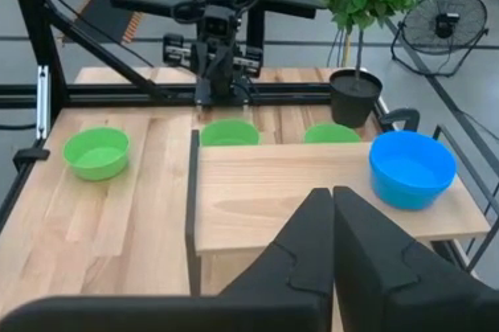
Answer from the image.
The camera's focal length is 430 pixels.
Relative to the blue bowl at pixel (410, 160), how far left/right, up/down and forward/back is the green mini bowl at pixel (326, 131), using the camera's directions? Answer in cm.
10.7 left / 4.5 up / 26.2 forward
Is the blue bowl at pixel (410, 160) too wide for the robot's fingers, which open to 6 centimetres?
yes
